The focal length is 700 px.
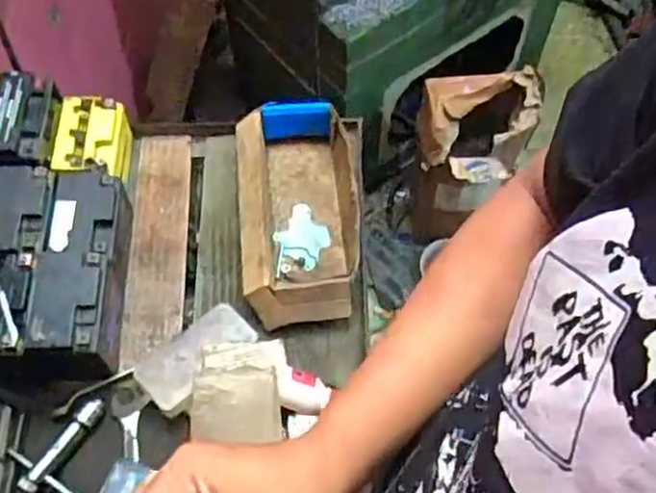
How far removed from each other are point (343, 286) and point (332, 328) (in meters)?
0.05

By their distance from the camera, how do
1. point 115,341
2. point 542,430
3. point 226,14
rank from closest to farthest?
point 542,430 < point 115,341 < point 226,14

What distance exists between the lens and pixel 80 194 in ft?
2.57

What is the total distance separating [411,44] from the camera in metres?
1.41

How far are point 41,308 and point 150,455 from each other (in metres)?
0.19

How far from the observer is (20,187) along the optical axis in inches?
30.24

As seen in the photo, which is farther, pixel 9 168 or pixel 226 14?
pixel 226 14

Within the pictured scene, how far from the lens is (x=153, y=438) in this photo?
72.4 cm

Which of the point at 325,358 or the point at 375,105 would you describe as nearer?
the point at 325,358

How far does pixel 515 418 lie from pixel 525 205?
0.641ft

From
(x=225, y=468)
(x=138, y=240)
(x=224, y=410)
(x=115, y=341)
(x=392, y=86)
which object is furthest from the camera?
(x=392, y=86)

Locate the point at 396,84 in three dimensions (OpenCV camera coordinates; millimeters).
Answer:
(147, -346, 1486)

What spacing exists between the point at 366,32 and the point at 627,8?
1.00 meters

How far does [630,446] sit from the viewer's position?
246 millimetres

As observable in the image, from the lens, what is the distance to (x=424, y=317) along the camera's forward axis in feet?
1.46

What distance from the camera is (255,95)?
1.77 metres

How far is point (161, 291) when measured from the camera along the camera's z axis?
0.82 metres

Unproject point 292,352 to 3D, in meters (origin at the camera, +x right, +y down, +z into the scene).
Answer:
(-0.040, 0.121, 0.795)

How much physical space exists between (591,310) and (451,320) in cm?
16.3

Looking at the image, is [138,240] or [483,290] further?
[138,240]

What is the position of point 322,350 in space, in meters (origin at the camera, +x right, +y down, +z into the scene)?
(-0.006, 0.120, 0.801)

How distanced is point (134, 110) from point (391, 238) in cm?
67.5

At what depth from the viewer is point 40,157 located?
2.597 ft
